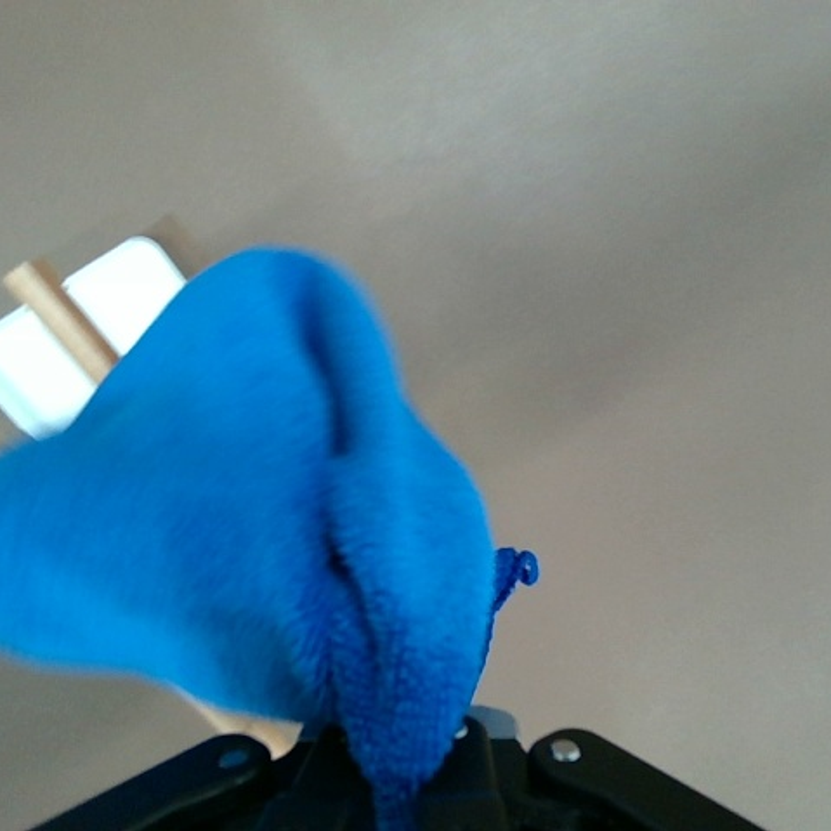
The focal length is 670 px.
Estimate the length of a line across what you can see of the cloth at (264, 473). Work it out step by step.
True size ~ 10.0 cm
Edges: (160, 682), (357, 288)
Size in pixels = sqrt((357 - 160)**2 + (682 - 288)**2) = 441 px
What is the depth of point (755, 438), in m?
0.45
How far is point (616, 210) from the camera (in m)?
0.39
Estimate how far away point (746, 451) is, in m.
0.45
